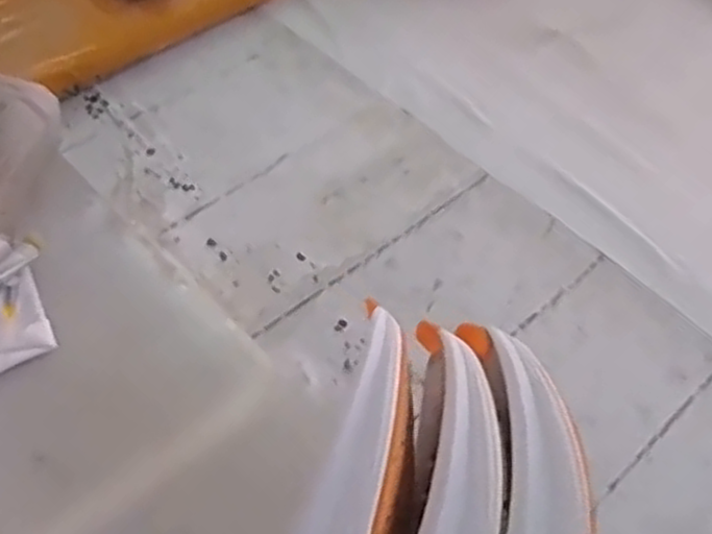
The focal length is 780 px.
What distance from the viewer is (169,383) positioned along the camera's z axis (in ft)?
1.713

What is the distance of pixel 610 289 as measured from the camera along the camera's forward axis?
71.4cm

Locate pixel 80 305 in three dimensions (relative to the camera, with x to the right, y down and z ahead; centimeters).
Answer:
(-19.6, 2.7, 53.2)

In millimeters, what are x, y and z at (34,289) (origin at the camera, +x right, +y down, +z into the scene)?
(-231, 16, 532)

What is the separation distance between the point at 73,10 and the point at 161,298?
0.343 meters

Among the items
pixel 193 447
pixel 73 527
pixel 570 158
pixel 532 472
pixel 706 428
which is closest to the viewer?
pixel 532 472

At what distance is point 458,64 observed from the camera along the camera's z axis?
0.871m

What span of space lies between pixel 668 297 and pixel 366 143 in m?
0.298

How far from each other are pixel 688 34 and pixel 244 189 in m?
0.605

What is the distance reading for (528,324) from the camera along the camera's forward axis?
0.671 meters

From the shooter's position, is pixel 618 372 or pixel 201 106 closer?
pixel 618 372

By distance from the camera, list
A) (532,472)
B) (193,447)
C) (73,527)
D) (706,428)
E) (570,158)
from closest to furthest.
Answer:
(532,472)
(73,527)
(193,447)
(706,428)
(570,158)

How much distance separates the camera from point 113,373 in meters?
0.514

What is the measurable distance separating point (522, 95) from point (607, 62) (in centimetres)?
13.4

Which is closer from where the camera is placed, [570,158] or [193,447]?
[193,447]

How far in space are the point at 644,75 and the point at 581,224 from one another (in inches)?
10.76

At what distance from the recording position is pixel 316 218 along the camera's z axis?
687 mm

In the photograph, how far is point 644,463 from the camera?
0.619 m

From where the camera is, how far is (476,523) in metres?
0.303

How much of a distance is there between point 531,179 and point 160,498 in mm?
481

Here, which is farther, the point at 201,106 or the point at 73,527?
the point at 201,106

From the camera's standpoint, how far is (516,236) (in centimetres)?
72.2

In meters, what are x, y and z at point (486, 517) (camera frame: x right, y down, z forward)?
(0.048, 0.096, 0.304)
